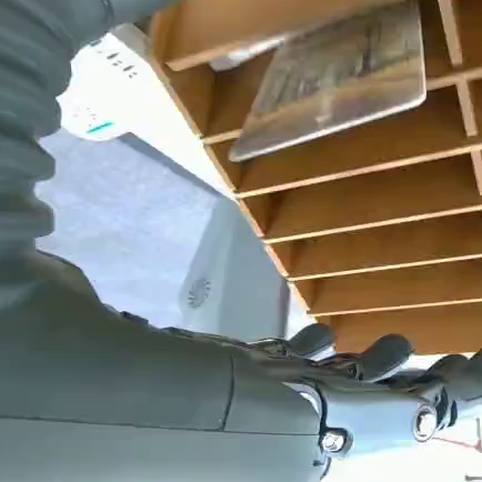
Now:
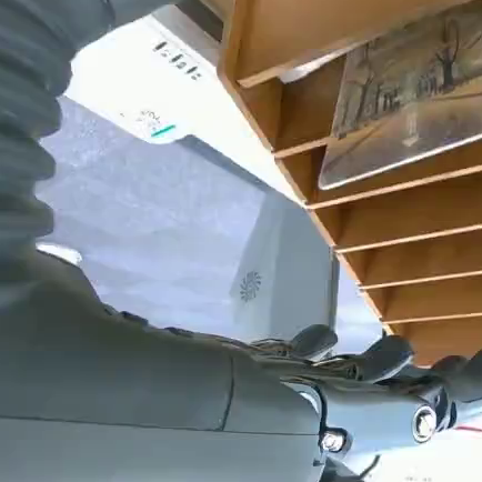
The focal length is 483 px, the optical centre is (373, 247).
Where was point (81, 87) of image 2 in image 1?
hidden
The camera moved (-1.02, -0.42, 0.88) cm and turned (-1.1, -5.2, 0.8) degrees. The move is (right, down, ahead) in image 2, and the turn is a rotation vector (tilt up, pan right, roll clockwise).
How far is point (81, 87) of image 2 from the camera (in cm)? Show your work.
Same point in image 1: hidden, so can't triangulate
Depth by eye ≈ 22.3 cm
